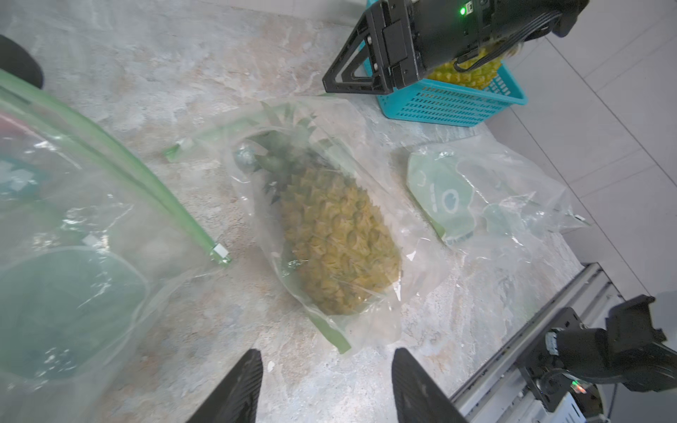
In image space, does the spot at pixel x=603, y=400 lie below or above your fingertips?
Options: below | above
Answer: below
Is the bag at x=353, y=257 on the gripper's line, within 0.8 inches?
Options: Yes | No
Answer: No
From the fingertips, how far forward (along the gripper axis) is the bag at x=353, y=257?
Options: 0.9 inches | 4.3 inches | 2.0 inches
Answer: 4.3 inches
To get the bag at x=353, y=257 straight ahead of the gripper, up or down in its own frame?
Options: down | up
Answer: down
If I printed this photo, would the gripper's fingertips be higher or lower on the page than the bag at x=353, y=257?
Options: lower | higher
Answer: lower
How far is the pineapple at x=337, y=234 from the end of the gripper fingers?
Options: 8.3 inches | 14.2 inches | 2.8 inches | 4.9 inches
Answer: 4.9 inches
